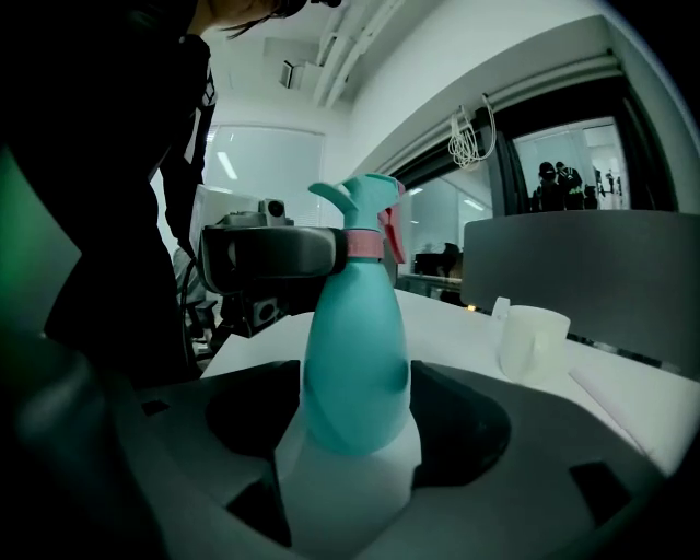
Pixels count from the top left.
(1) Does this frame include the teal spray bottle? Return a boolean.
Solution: true
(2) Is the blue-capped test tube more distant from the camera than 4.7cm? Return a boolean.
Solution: I can't tell, because I don't see any blue-capped test tube.
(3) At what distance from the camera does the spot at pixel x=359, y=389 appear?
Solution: The camera is 6.8cm from the spot at pixel x=359, y=389.
